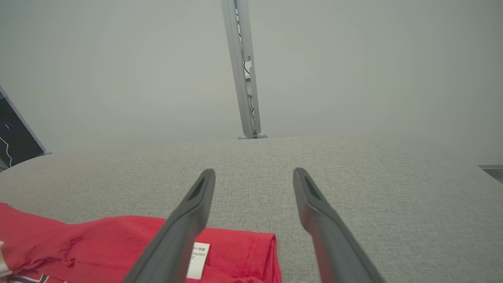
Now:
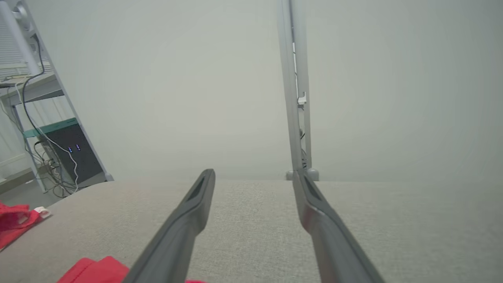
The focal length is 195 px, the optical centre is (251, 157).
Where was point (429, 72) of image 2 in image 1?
[356, 39]
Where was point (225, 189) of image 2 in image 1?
[171, 148]
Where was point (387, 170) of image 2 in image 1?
[324, 130]
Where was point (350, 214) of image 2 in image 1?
[277, 156]
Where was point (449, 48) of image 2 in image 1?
[372, 16]
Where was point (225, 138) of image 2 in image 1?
[174, 105]
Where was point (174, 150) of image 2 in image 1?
[120, 120]
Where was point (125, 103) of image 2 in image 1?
[57, 69]
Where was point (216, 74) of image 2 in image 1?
[158, 35]
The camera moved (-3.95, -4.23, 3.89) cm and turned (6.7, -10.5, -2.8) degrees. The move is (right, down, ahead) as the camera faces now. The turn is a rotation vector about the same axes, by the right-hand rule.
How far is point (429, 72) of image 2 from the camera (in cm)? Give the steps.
Match in image 1: (356, 39)
Lens distortion: too large to triangulate
Depth ≈ 46.5 cm
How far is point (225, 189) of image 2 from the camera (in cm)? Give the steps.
Match in image 1: (171, 148)
Lens distortion: small
Corrected for the turn = (171, 148) rotated by (-6.7, 10.5, 2.8) degrees = (210, 168)
Disparity in y = 168 - 189 = -21 px
Pixels from centre = 168 - 157 = 11 px
Depth = (focal length × move down - pixels from centre × move ahead) / disparity = (195 × (-4.23) - 11 × 3.89) / (-21) = (-824.85 - 42.79) / (-21) = -867.64 / (-21) = 41.3 cm
